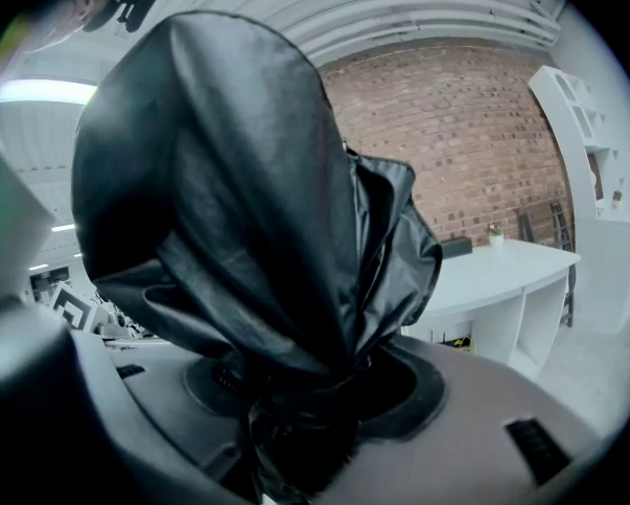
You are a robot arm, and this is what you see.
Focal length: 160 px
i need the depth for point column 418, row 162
83.7 centimetres

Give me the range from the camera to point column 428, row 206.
86.8 centimetres

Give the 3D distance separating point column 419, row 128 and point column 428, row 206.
55.2 centimetres

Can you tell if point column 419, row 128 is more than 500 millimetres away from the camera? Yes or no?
Yes

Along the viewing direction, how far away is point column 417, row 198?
88.6 centimetres

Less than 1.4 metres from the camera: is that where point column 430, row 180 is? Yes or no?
Yes

